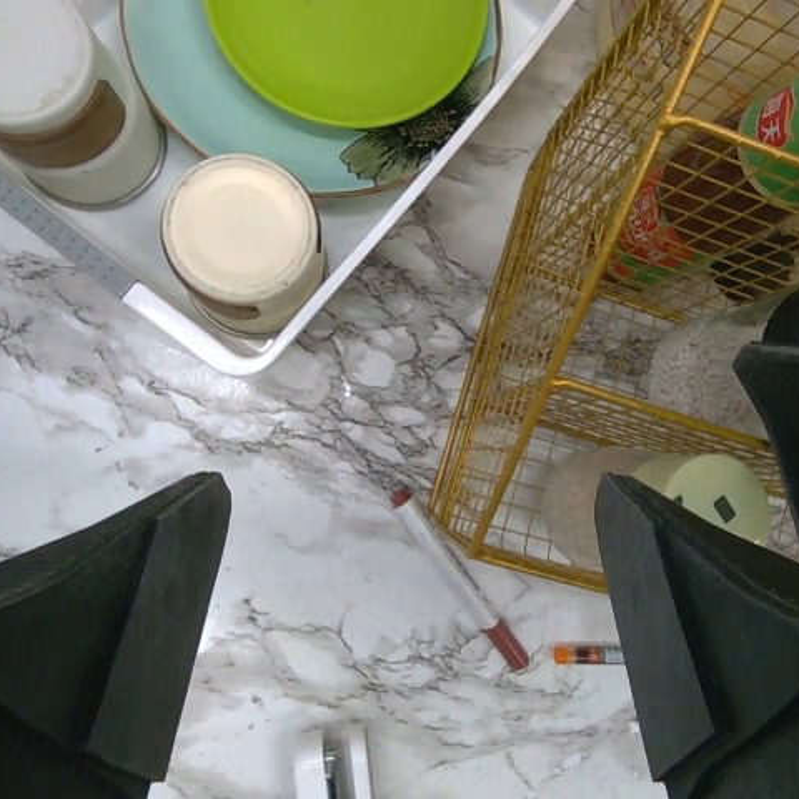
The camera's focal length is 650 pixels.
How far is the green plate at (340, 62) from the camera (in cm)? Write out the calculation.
Physical size ≈ 12.7 cm
Edges: (232, 64), (471, 64)
Apparent size = 471 - 232 = 239 px
Depth = focal length × physical size / apparent size = 650 × 12.7 / 239 = 34.5 cm
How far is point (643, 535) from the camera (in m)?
0.115
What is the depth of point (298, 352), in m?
0.366
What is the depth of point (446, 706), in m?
0.370
